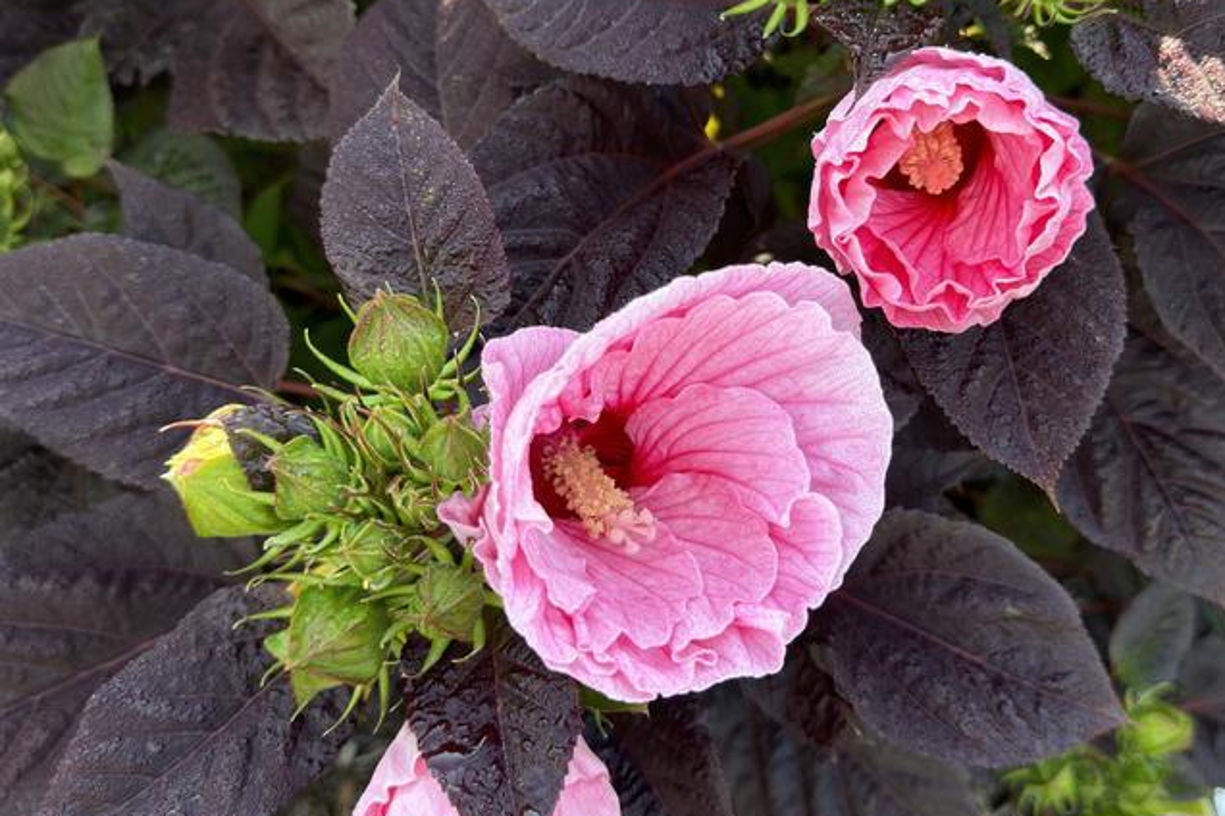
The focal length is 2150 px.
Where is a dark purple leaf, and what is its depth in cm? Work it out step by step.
Location: (965, 645)
Endpoints: (850, 572), (1096, 734)
Apparent size = sqrt((1096 - 850)^2 + (734 - 572)^2) = 295 px
True size: about 12.0 cm
Depth = focal length * true size / apparent size = 2150 * 12.0 / 295 = 87.5 cm
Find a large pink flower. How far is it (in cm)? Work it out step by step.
Location: (680, 476)
Endpoints: (530, 641), (846, 291)
Apparent size = sqrt((846 - 530)^2 + (641 - 291)^2) = 472 px
True size: about 15.4 cm
Depth = focal length * true size / apparent size = 2150 * 15.4 / 472 = 70.1 cm
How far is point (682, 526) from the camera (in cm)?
73.0
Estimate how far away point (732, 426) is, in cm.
70.9
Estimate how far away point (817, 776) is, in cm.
103.7
